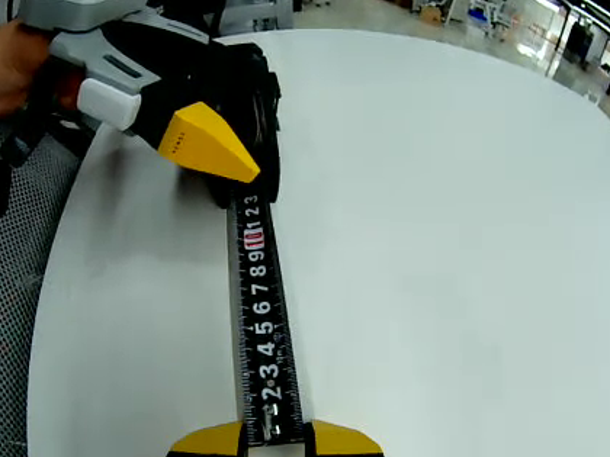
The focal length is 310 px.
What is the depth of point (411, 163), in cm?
20.3
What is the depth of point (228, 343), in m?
0.147
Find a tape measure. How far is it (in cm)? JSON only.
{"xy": [267, 380], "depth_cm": 11.5}
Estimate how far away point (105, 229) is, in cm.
18.6
